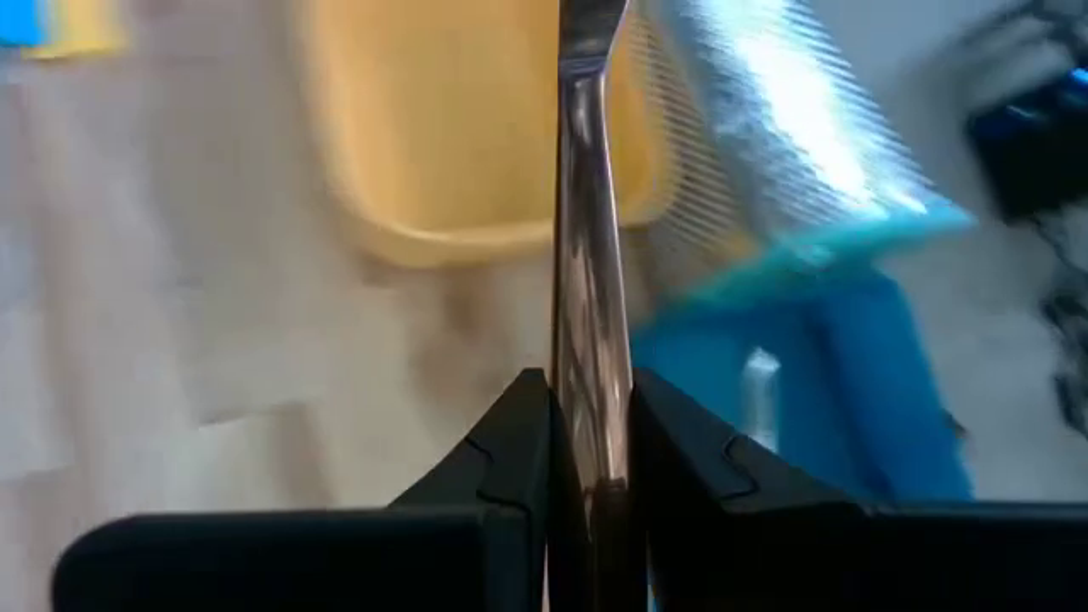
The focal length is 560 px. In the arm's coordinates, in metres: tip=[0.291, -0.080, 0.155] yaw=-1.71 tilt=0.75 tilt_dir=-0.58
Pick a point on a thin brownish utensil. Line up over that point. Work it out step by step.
Thin brownish utensil: pixel (589, 203)
Spot straight below the gripper: (434, 442)
Error right in the picture: about -0.007 m (measured in the arm's xy plane; from this camera angle, the point appears right of the landing spot)
Error up in the picture: about 0.034 m
Picture right, in the arm's axes = (cos(yaw), sin(yaw)) = (cos(-1.71), sin(-1.71)) = (-0.139, -0.990)
Picture up, in the arm's axes = (-sin(yaw), cos(yaw)) = (0.990, -0.139)
Move = error right * picture right + error up * picture up = -0.007 * (-0.139, -0.990) + 0.034 * (0.990, -0.139) = (0.035, 0.002) m
Target = tip + move = (0.291, -0.080) + (0.035, 0.002) = (0.326, -0.078) m
Distance to move = sqrt(0.035^2 + 0.002^2) = 0.035 m
Already lined up (within 0.02 m)? 0.035 >= 0.02, so no
